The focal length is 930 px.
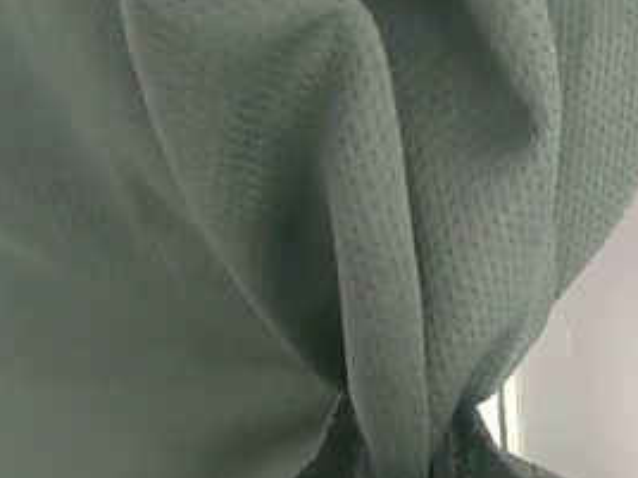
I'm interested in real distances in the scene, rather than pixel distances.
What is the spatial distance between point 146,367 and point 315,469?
0.083m

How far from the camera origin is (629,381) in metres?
0.436

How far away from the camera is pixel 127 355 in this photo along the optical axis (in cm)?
18.3

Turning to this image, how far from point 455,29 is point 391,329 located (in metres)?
0.041

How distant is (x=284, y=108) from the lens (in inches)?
4.79

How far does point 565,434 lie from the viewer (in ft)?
1.564

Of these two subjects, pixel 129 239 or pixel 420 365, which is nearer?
pixel 420 365

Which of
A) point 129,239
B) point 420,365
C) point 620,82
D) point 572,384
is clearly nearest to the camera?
point 420,365

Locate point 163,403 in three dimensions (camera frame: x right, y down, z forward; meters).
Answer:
(-0.030, 0.032, 0.180)

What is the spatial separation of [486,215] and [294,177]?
27mm

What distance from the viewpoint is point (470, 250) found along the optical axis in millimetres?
114

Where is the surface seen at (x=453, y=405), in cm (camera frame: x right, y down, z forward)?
(1.7, 2.1, 11.5)

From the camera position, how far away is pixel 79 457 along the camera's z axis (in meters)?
0.197

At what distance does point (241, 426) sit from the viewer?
16.8 centimetres

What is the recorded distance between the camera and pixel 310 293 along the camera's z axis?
0.133m

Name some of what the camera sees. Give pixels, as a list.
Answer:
- dark grey t-shirt (132, 186)

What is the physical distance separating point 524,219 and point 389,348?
0.087 feet
